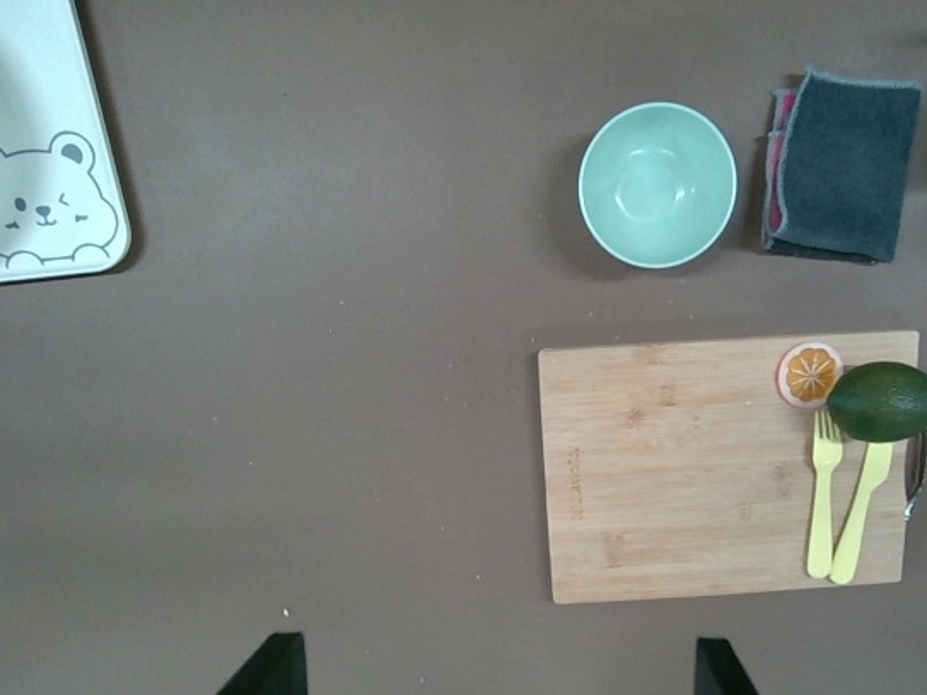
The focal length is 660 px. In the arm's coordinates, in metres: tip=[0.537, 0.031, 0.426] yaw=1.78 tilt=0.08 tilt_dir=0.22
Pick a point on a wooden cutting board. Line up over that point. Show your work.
Wooden cutting board: at (683, 470)
Going straight down, the gripper lands at: (532, 384)
Offset right in the picture ≈ 0.133 m
Offset up in the picture ≈ -0.077 m
Picture right, in the arm's axes = (cos(yaw), sin(yaw)) = (cos(1.78), sin(1.78)) = (-0.208, 0.978)
Picture up, in the arm's axes = (-sin(yaw), cos(yaw)) = (-0.978, -0.208)
Move = offset right * picture right + offset up * picture up = 0.133 * (-0.208, 0.978) + (-0.077) * (-0.978, -0.208) = (0.048, 0.146) m
Goal = tip + move = (0.537, 0.031) + (0.048, 0.146) = (0.585, 0.177) m
Distance to move = sqrt(0.048^2 + 0.146^2) = 0.154 m
Lined up already (within 0.02 m)? 0.154 >= 0.02, so no
